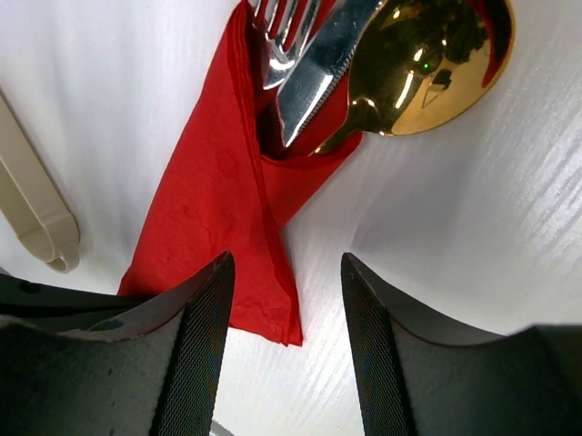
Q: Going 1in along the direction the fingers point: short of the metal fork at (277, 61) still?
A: Yes
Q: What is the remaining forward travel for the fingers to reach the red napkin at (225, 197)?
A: Approx. 2.2cm
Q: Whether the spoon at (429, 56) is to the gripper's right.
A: Yes
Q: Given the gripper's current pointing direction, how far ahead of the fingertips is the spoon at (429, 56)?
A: Approx. 1.7cm
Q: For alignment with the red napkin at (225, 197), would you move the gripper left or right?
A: Left
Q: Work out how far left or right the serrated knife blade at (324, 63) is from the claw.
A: Right by 1.3cm
